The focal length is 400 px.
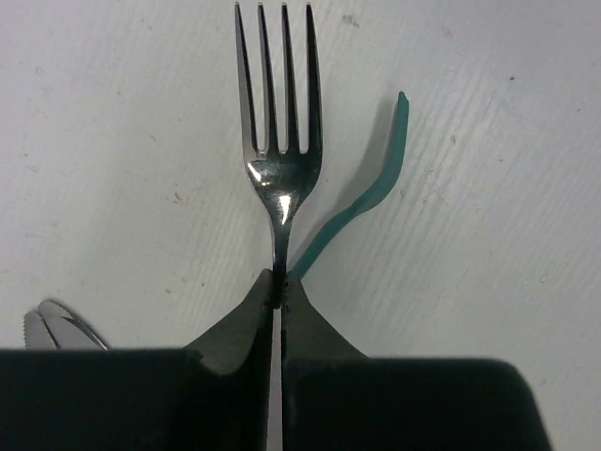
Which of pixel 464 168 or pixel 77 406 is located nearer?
pixel 77 406

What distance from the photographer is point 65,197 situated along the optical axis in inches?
6.95

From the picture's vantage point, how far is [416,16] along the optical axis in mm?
156

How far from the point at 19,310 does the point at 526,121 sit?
0.24 metres

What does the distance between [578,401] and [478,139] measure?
0.425ft

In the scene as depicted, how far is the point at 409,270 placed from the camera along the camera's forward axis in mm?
174

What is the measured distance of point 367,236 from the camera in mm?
173

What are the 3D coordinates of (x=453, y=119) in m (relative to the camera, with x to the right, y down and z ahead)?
(0.062, -0.043, 0.162)

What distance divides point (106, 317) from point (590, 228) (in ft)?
0.72

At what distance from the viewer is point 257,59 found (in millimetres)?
162

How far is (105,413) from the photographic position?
0.128 feet

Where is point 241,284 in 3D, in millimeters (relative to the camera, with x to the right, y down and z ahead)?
(-26, 27, 179)

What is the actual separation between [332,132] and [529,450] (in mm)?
142

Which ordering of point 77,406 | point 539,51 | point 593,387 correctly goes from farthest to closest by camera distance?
point 593,387
point 539,51
point 77,406

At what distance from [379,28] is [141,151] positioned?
0.363ft

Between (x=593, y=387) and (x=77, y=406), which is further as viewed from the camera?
(x=593, y=387)

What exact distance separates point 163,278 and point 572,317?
0.18 meters

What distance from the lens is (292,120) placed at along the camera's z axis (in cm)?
14.7

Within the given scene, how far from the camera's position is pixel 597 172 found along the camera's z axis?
6.42 inches

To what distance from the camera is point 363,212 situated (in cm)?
17.1

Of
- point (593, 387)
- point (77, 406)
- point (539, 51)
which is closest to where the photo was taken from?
point (77, 406)

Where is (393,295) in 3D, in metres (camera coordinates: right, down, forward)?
(0.041, 0.031, 0.177)
